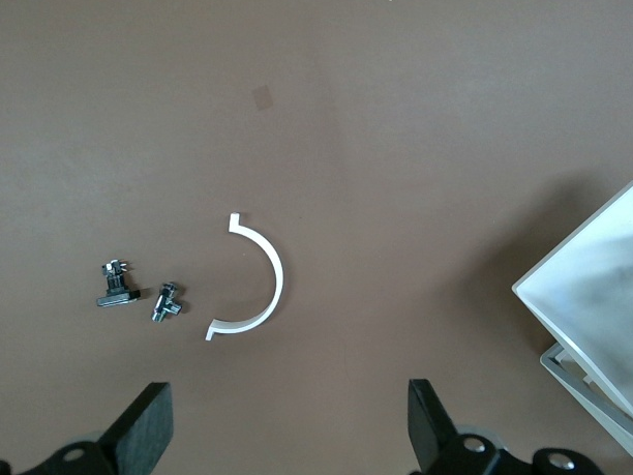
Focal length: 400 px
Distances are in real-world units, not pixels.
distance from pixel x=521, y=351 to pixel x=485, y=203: 0.237 m
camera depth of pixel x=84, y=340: 0.618 m
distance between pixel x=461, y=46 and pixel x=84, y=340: 0.703 m
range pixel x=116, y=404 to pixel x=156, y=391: 0.598 m
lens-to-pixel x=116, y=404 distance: 0.634 m
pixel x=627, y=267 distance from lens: 0.441 m
